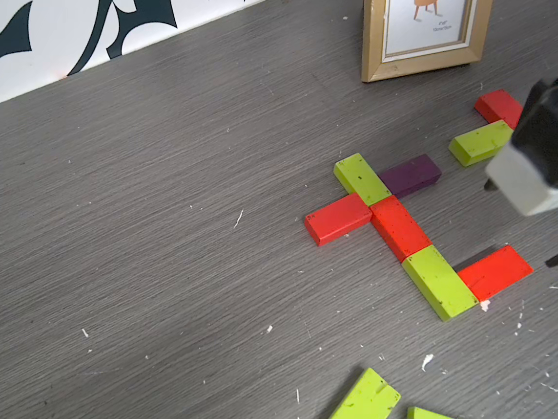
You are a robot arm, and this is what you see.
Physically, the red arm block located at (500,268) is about 5.5 centimetres in length.
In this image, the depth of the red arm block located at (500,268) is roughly 28.7 centimetres.
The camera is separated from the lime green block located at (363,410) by 25.1 centimetres.
